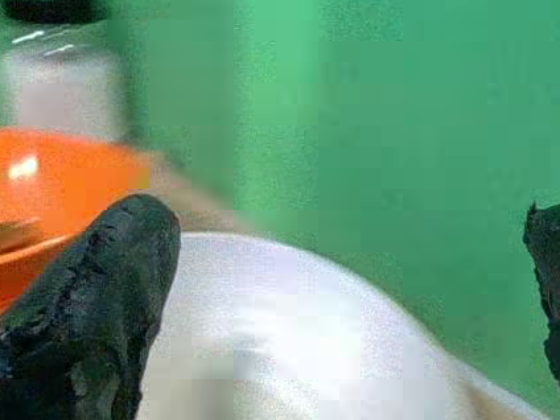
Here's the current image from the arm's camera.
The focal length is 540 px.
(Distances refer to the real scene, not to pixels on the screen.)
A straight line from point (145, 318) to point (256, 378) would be 0.201 meters long.
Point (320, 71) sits 0.325 meters from the camera.
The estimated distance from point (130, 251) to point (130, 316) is 0.009 meters.
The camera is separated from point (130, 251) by 0.078 meters.
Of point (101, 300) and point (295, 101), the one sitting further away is point (295, 101).
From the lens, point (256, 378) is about 0.272 meters away.
